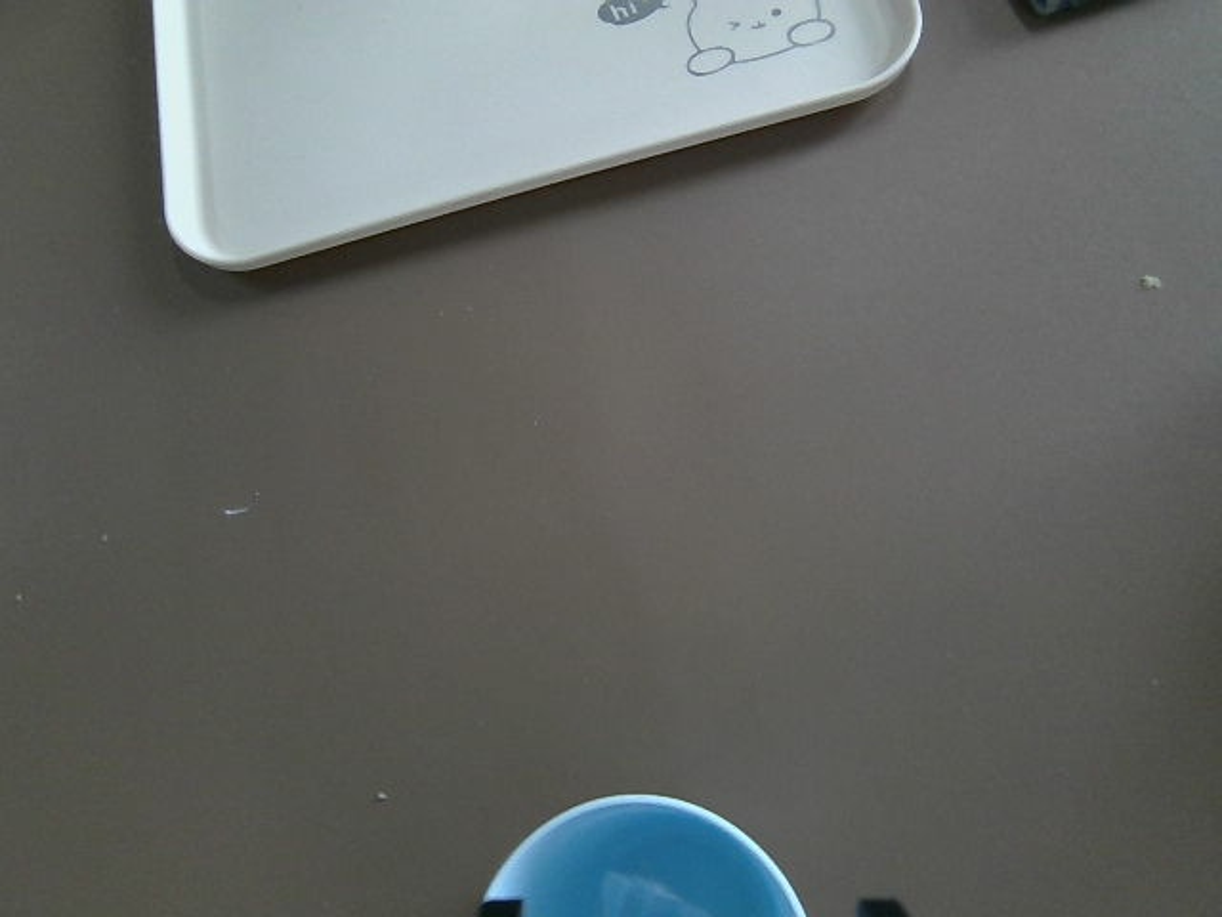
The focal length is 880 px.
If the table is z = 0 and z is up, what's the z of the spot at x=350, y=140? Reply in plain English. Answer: Its height is 0.000 meters.
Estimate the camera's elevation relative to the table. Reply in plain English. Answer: The camera is at 0.295 meters.
